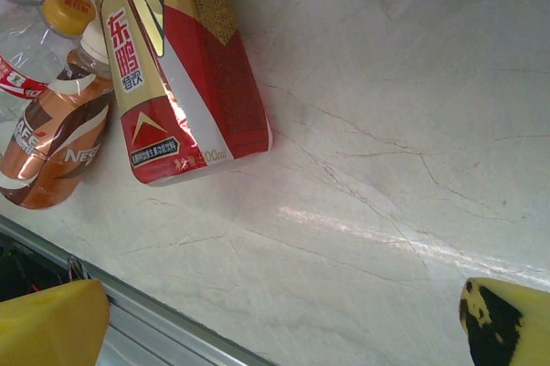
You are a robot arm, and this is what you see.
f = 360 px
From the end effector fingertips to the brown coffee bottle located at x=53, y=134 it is 24.2cm.
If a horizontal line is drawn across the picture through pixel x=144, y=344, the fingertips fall above it.
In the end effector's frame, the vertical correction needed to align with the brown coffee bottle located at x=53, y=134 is 2.4cm down.
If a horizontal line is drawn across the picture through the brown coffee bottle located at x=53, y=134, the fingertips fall below it.
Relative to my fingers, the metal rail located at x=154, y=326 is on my left.
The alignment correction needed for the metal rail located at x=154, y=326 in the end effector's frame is 11.2cm left and 20.0cm down.
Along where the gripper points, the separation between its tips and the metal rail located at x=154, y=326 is 15.3cm.
